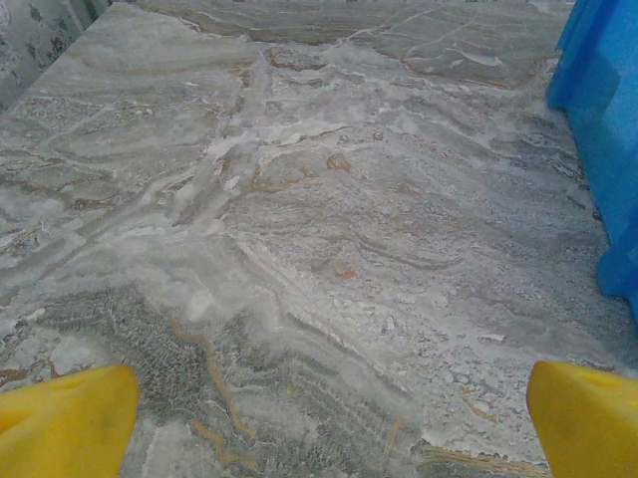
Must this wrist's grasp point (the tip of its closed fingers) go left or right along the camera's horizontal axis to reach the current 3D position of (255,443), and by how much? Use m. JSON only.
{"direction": "left", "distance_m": 0.025}

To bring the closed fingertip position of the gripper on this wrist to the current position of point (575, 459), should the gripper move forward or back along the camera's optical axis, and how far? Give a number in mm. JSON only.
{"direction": "back", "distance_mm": 17}

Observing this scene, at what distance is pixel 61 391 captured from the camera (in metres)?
0.076

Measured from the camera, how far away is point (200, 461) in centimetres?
13.5

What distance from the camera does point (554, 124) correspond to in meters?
0.239

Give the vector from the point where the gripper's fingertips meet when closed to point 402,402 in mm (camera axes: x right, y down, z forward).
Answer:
(28, 25, 51)

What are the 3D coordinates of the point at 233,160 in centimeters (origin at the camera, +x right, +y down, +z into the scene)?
(-5.3, -4.6, 23.0)

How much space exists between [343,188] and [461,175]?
6.5 centimetres

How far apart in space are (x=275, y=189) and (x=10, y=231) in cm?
14.0

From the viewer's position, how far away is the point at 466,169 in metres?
0.218

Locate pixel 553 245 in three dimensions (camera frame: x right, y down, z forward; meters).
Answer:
(0.109, 0.003, 0.184)

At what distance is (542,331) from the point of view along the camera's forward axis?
0.159 metres

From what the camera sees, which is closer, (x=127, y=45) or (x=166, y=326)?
(x=166, y=326)

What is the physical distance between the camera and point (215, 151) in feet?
0.772

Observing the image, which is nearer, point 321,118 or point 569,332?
point 569,332

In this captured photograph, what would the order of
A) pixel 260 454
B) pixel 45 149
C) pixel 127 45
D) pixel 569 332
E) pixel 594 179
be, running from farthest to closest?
pixel 127 45 → pixel 45 149 → pixel 594 179 → pixel 569 332 → pixel 260 454

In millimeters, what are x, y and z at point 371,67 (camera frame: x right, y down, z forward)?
(35, -127, 288)

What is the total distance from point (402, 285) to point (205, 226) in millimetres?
102

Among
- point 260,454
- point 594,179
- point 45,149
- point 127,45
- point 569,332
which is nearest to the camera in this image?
point 260,454

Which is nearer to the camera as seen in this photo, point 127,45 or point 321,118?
point 321,118

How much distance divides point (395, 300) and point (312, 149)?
10.8 cm

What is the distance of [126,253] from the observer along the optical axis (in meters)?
0.191

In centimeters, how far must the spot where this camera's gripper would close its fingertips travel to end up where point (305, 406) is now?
5.9

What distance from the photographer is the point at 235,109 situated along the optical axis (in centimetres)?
26.2

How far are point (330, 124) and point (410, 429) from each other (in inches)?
7.06

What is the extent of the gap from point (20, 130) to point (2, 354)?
6.57 inches

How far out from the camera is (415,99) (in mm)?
261
